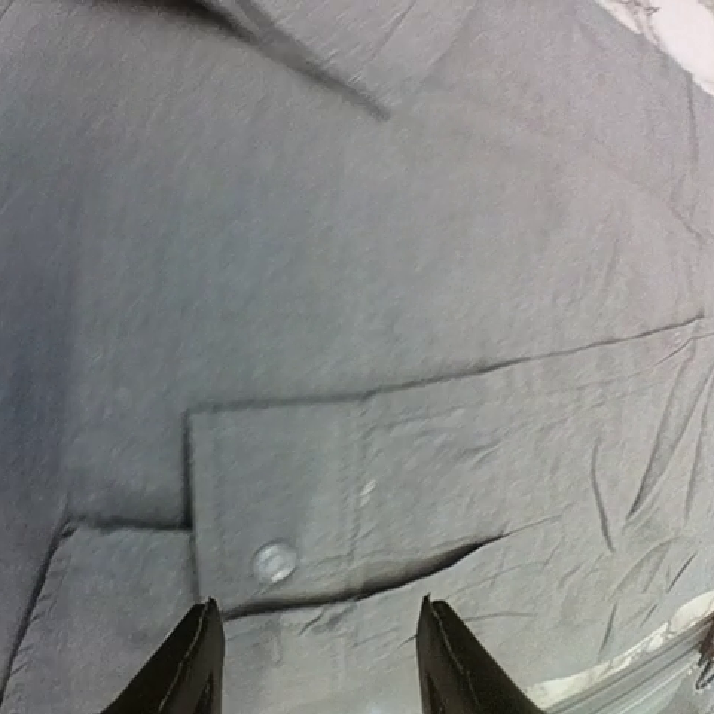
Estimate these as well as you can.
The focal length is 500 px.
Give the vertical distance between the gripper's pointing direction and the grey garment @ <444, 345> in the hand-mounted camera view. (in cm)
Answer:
Up by 2.6 cm
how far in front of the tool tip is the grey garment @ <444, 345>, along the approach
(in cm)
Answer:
8.7 cm
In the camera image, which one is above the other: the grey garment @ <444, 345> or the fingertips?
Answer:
The grey garment @ <444, 345>
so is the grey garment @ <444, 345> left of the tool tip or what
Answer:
No
